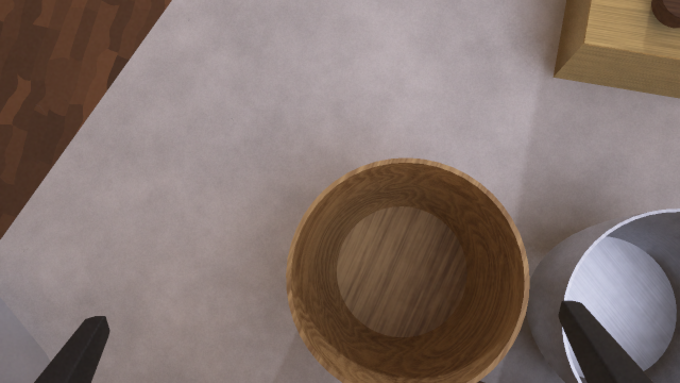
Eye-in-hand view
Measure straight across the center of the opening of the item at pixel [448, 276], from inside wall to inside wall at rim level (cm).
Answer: 8.8
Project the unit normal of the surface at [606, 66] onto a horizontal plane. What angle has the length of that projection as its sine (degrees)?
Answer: 90
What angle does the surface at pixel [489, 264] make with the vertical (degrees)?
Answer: 6
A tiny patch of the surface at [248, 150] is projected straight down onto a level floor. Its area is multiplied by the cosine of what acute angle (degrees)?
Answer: 0
